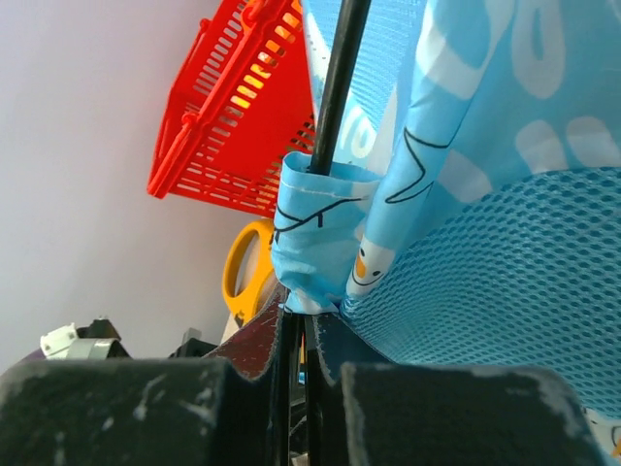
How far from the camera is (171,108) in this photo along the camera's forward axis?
69.0cm

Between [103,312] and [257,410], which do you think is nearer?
[257,410]

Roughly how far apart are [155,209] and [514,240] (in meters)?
0.696

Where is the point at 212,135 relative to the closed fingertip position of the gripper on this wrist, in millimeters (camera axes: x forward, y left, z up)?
(339, 121, 150)

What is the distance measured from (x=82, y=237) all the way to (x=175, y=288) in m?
0.186

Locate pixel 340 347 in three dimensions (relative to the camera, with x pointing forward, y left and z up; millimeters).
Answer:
(84, -7, -24)

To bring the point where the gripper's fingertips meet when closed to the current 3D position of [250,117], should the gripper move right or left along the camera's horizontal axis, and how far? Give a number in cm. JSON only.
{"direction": "left", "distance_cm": 7.2}

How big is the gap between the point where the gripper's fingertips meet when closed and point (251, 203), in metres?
0.472

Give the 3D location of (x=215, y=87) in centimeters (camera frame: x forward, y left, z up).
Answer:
(43.6, 10.9, 17.1)

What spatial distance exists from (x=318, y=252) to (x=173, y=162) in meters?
0.446

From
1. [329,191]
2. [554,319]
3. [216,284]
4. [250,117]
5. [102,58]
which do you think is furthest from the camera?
[216,284]

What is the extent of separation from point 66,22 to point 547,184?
0.779 metres

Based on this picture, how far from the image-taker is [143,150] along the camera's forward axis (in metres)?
0.699

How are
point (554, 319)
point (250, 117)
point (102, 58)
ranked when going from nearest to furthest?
point (554, 319)
point (250, 117)
point (102, 58)

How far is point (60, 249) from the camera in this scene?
0.633m

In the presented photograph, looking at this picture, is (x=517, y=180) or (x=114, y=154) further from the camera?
(x=114, y=154)

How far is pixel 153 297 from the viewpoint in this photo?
718mm

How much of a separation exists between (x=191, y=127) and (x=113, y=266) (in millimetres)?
354

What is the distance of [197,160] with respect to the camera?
51.6cm

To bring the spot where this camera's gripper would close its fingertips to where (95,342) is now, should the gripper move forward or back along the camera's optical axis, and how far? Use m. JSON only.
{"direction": "forward", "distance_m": 0.055}

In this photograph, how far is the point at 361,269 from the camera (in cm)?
10.1

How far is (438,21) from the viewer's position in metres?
0.073

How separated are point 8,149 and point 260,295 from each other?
0.457m

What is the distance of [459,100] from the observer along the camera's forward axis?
7.9cm

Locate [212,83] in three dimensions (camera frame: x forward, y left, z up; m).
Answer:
(0.723, 0.188, 0.291)

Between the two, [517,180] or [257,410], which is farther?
[517,180]

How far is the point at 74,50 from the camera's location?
632 millimetres
